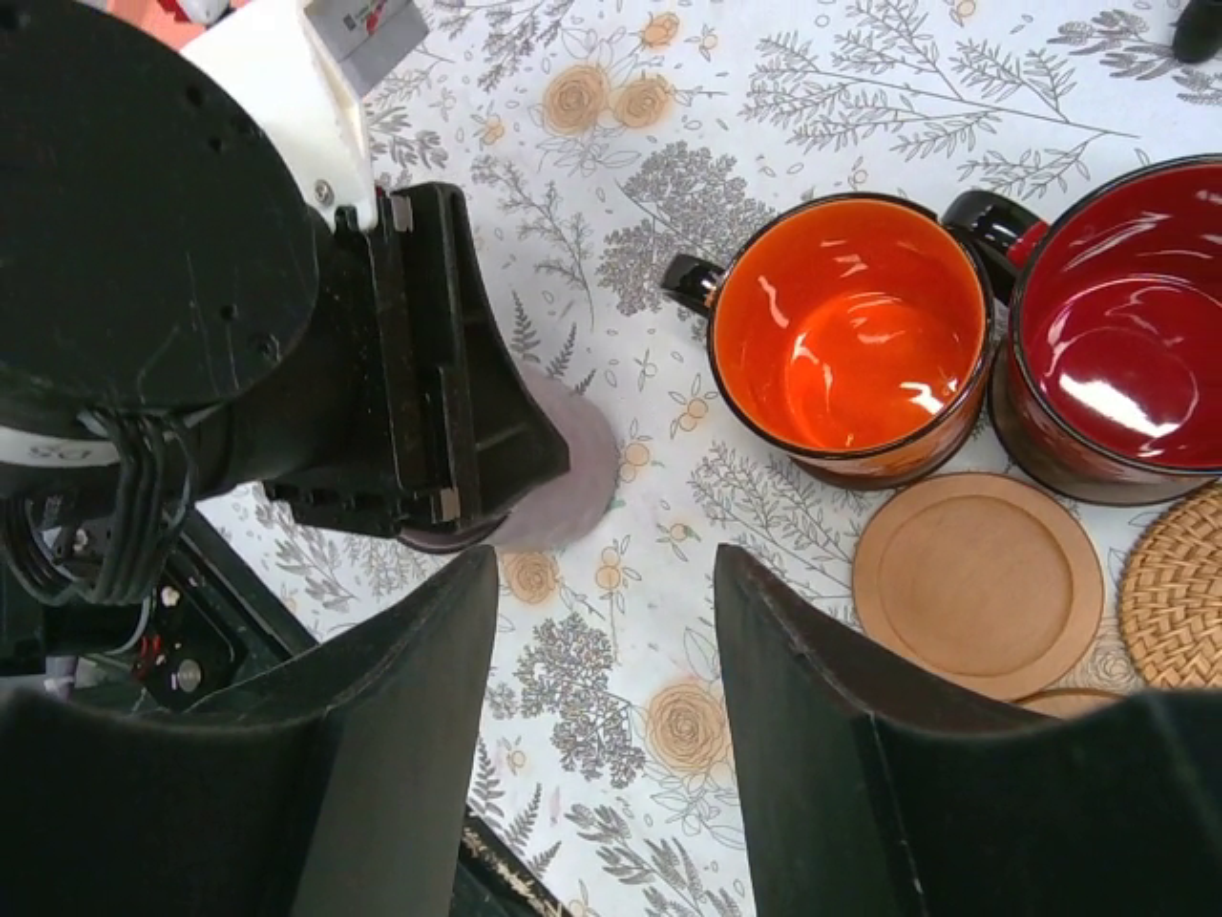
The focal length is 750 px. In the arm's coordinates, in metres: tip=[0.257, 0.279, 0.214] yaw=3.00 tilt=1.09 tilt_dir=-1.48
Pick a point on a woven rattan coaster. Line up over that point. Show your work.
Woven rattan coaster: pixel (1173, 574)
Going straight down, the gripper lands at: (798, 580)
Offset right in the picture ≈ 0.135 m
Offset up in the picture ≈ 0.001 m
Picture right, in the arm's axes = (cos(yaw), sin(yaw)) = (cos(3.00), sin(3.00)) = (-0.990, 0.141)
Picture up, in the arm's axes = (-sin(yaw), cos(yaw)) = (-0.141, -0.990)
Move = offset right * picture right + offset up * picture up = 0.135 * (-0.990, 0.141) + 0.001 * (-0.141, -0.990) = (-0.134, 0.018) m
New position = tip + move = (0.257, 0.279) + (-0.134, 0.018) = (0.123, 0.297) m
Length of the move = sqrt((-0.134)^2 + 0.018^2) = 0.135 m
Lined up before moving (within 0.02 m)? 0.135 >= 0.02, so no
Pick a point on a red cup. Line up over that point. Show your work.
Red cup: pixel (1104, 392)
Going straight down, the gripper lands at: (798, 580)
Offset right in the picture ≈ 0.119 m
Offset up in the picture ≈ 0.070 m
Picture right, in the arm's axes = (cos(yaw), sin(yaw)) = (cos(3.00), sin(3.00)) = (-0.990, 0.141)
Picture up, in the arm's axes = (-sin(yaw), cos(yaw)) = (-0.141, -0.990)
Move = offset right * picture right + offset up * picture up = 0.119 * (-0.990, 0.141) + 0.070 * (-0.141, -0.990) = (-0.128, -0.053) m
New position = tip + move = (0.257, 0.279) + (-0.128, -0.053) = (0.129, 0.226) m
Length of the move = sqrt((-0.128)^2 + (-0.053)^2) = 0.139 m
Lined up before moving (within 0.02 m)? 0.139 >= 0.02, so no
